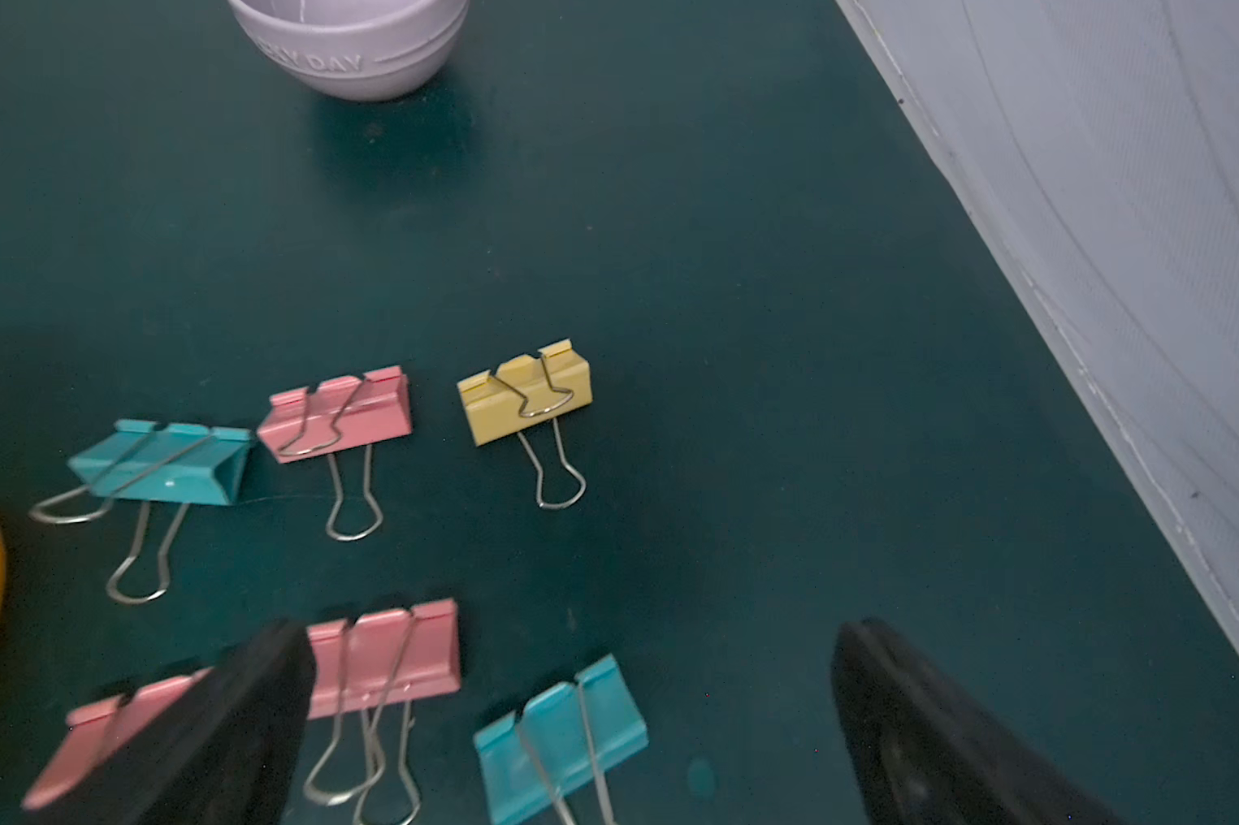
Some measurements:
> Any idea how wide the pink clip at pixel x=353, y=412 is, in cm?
2.9 centimetres.
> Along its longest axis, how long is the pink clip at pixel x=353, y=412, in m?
0.057 metres.
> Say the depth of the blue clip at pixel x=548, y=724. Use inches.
7.0 inches.
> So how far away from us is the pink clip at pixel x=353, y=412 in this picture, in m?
0.215 metres.
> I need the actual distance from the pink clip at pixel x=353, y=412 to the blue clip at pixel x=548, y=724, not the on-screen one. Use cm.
12.4 centimetres.
